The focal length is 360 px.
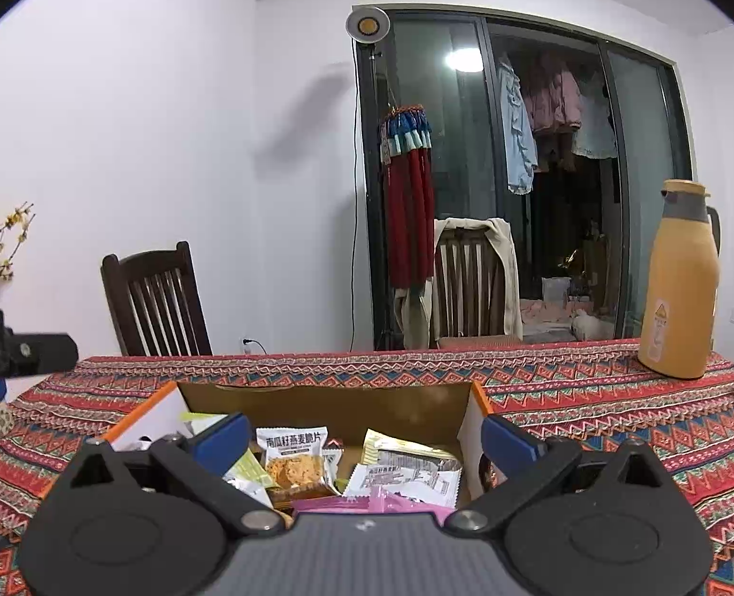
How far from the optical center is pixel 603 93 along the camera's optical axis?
6.764 feet

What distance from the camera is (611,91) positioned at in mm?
1610

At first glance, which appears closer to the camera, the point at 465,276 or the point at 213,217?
the point at 213,217

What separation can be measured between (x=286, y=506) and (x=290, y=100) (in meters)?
1.944

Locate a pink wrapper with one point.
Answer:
(374, 502)

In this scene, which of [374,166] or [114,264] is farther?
[374,166]

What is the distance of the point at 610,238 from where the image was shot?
3.016m

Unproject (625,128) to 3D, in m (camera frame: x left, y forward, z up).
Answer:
(-1.635, 1.638, 1.136)

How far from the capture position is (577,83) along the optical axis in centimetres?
204.8

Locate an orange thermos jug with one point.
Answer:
[681, 283]

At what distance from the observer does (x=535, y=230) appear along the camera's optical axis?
325.0 cm

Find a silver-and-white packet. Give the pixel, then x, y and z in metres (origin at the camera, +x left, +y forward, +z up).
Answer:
[406, 477], at (-0.027, 0.222, -0.123)

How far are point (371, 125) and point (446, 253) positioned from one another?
769 mm

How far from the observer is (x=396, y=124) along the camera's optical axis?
4.387ft

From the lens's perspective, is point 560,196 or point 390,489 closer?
point 390,489

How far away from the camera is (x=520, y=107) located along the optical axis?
214.4 cm

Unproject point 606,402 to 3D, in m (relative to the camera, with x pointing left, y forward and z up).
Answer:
(-0.309, 0.368, -0.126)

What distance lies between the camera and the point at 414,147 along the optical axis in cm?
134.3

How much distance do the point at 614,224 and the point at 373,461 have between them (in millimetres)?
3764

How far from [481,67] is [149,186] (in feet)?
6.138

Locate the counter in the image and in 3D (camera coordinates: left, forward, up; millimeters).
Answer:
(580,417), at (-253, 347, -135)
